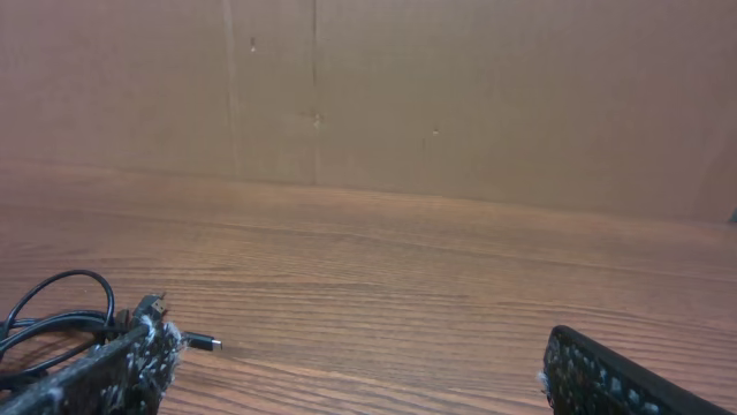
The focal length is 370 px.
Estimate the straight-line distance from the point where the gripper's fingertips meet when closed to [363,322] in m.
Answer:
0.273

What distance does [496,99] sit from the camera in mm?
561

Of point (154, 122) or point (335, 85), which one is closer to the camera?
point (335, 85)

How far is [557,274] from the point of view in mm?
437

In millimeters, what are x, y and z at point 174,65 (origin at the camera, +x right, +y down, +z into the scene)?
(-312, -229, 607)

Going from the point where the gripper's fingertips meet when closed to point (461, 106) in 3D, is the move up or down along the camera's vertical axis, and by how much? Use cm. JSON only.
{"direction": "up", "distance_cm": 18.6}

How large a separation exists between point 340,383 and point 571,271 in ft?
1.025

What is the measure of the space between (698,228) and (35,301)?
0.851 metres

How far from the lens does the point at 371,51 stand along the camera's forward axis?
55.8cm

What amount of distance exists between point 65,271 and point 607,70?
28.73 inches

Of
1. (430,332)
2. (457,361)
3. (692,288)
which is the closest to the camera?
(457,361)

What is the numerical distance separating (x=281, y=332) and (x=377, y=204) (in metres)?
0.294

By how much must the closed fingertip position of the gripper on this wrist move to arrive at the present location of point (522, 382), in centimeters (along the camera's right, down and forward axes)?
(12.8, 10.8, 20.6)

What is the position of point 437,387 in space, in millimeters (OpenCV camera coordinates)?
(57, 144, 294)

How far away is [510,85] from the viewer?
550mm

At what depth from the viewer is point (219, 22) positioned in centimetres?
57.1

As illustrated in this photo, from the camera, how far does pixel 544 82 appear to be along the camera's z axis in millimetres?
542

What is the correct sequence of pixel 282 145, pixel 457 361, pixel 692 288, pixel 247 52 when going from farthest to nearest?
pixel 282 145 > pixel 247 52 > pixel 692 288 > pixel 457 361

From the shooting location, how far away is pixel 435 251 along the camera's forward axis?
0.474 meters

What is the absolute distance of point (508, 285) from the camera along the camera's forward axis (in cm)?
41.5

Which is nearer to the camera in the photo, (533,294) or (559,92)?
(533,294)

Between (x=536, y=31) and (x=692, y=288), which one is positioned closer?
(x=692, y=288)

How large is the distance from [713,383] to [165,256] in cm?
55.0

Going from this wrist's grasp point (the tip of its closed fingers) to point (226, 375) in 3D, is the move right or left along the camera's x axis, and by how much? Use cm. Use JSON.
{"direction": "left", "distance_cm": 11.1}

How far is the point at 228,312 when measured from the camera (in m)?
0.362

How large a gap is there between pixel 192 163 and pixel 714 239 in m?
0.833

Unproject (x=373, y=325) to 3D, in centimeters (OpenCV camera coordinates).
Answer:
(0.8, 11.4, 35.2)
